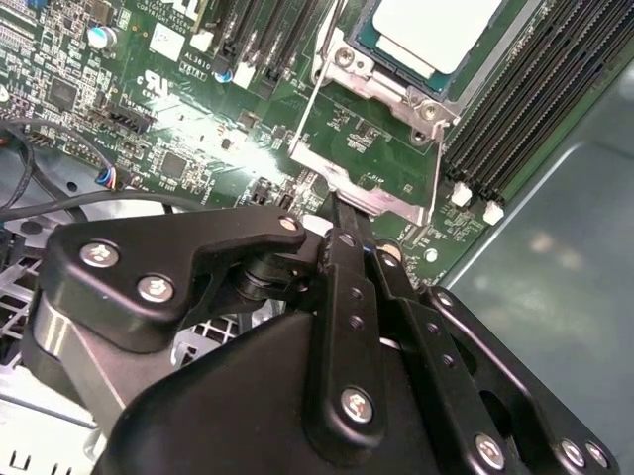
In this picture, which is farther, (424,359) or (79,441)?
(79,441)

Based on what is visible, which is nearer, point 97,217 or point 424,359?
point 424,359

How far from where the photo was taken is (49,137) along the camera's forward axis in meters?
0.197

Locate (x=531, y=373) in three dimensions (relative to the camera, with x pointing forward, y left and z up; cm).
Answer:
(10.1, -5.6, -3.6)

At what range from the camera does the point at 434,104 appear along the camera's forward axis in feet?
0.592

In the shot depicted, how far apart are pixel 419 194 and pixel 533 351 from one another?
0.093m

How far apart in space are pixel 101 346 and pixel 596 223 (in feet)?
0.595

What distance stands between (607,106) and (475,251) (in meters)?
0.093

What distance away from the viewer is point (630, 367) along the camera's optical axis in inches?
5.11

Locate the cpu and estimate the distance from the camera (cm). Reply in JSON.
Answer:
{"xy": [436, 27], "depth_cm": 16.5}

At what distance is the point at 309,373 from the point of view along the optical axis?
0.233 ft

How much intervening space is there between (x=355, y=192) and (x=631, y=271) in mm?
104

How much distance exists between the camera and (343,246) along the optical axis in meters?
0.122

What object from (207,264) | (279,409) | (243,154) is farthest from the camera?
(243,154)

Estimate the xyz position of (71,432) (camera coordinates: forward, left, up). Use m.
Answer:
(0.179, 0.113, -0.091)

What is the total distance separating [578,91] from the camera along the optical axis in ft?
0.600

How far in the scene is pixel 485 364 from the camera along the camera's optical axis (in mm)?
102

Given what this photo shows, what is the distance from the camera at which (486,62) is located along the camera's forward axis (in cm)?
17.8
